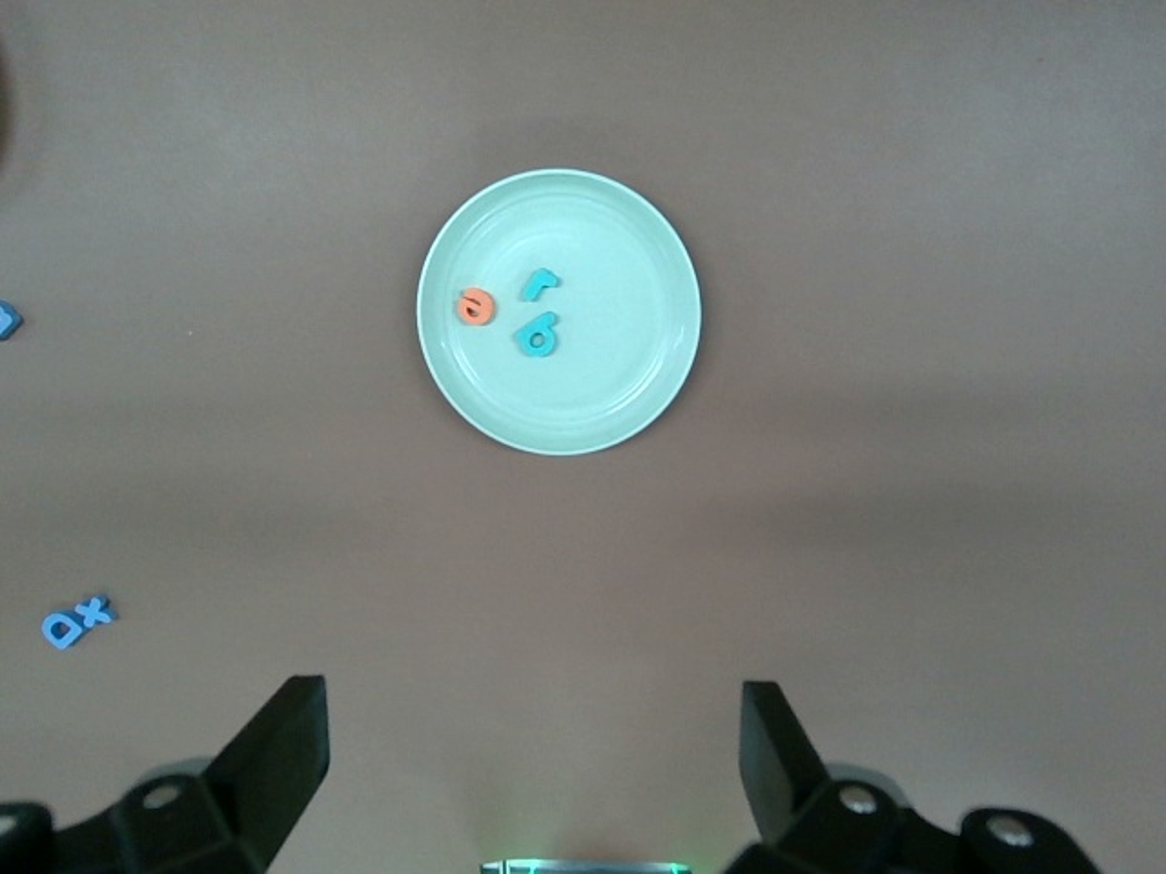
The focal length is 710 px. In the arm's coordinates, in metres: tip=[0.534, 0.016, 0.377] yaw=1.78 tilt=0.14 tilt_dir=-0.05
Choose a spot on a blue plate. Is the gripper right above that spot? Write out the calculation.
Blue plate: pixel (622, 328)
Spot straight below the gripper: (585, 396)
Error right in the picture ≈ 0.027 m
Error up in the picture ≈ 0.050 m
Picture right, in the arm's axes = (cos(yaw), sin(yaw)) = (cos(1.78), sin(1.78)) = (-0.208, 0.978)
Picture up, in the arm's axes = (-sin(yaw), cos(yaw)) = (-0.978, -0.208)
Move = error right × picture right + error up × picture up = 0.027 × (-0.208, 0.978) + 0.050 × (-0.978, -0.208) = (-0.055, 0.016) m
New position = tip + move = (0.534, 0.016) + (-0.055, 0.016) = (0.479, 0.032) m
Length of the move = √((-0.055)² + 0.016²) = 0.057 m
Lined up (within 0.02 m)? 0.057 ≥ 0.02, so no
